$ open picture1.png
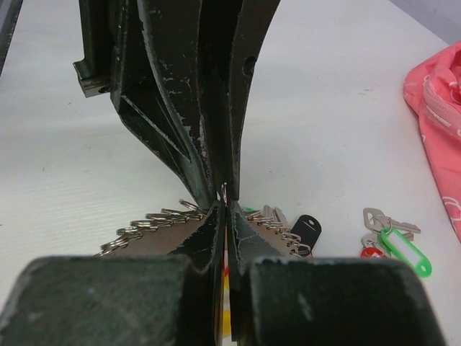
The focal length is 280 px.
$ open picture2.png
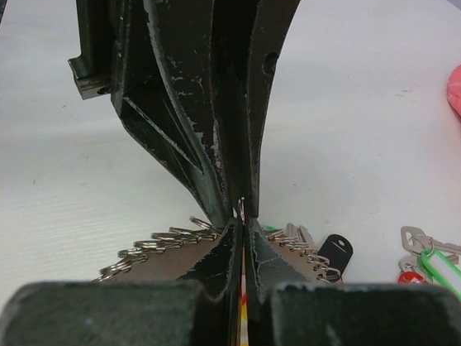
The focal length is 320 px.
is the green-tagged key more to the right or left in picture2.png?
Right
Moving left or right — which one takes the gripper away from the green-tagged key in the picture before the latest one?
Left
